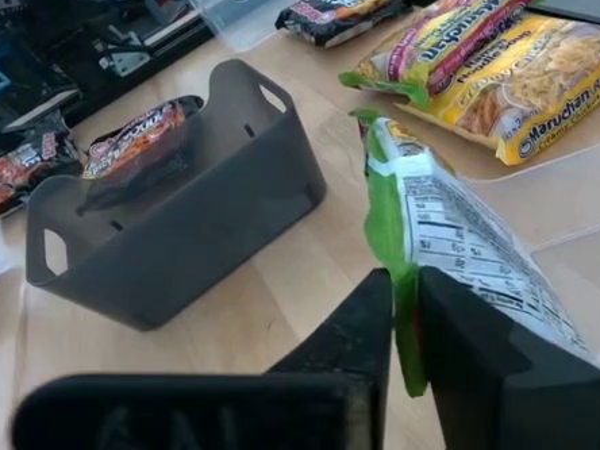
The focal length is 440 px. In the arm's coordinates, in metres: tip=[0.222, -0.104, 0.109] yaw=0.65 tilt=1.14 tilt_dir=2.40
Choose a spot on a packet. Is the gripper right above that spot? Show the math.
Packet: at (473, 254)
Going straight down, the gripper lands at: (483, 431)
Offset right in the image ≈ 0.019 m (measured parallel to the ground, though from here the point appears left of the landing spot)
Offset up in the image ≈ 0.007 m
Image right, in the arm's axes = (cos(yaw), sin(yaw)) = (cos(0.65), sin(0.65)) = (0.796, 0.605)
Image up, in the arm's axes = (-sin(yaw), cos(yaw)) = (-0.605, 0.796)
Move = offset right × image right + offset up × image up = 0.019 × (0.796, 0.605) + 0.007 × (-0.605, 0.796) = (0.011, 0.017) m
Target = tip + move = (0.222, -0.104) + (0.011, 0.017) = (0.233, -0.087) m
Distance to move = √(0.011² + 0.017²) = 0.02025 m
Lined up (within 0.02 m)? 0.02025 ≥ 0.02, so no
